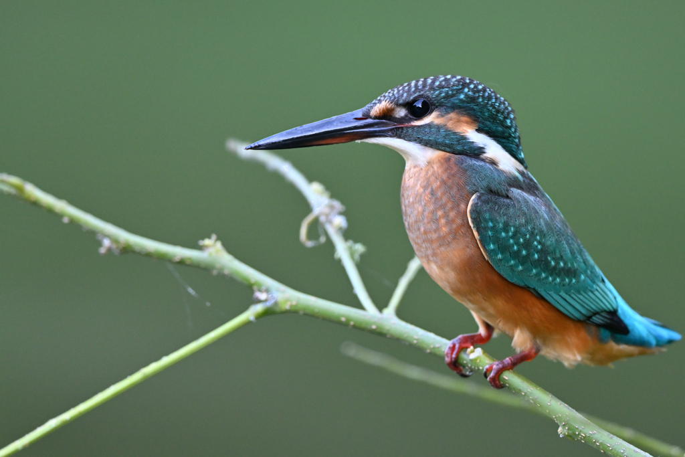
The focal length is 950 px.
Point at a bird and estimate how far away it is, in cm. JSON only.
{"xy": [489, 225], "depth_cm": 27.0}
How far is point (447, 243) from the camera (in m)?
0.275
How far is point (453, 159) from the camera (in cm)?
27.6
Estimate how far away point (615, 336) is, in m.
0.304
